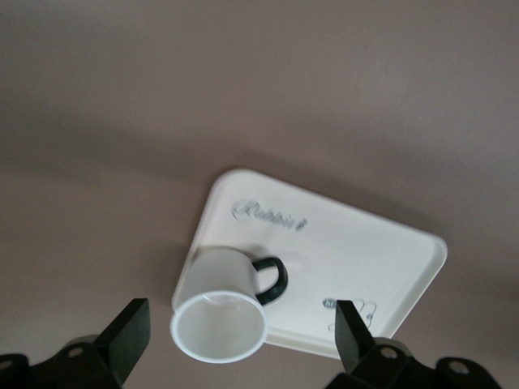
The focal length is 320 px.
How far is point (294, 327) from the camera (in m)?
0.43
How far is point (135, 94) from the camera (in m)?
0.30
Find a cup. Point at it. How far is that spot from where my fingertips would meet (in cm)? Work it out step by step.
Where the fingertips would meet: at (242, 316), depth: about 16.4 cm
Cup: at (219, 326), depth: about 35.9 cm
Forward = object depth - fingertip depth = 35.9 - 16.4 = 19.5 cm
Right of the fingertips: about -3.9 cm
Down from the fingertips: about 8.4 cm
Straight-line distance = sqrt(forward^2 + right^2 + down^2) = sqrt(19.5^2 + (-3.9)^2 + 8.4^2) = 21.6 cm
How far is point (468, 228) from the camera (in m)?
0.39
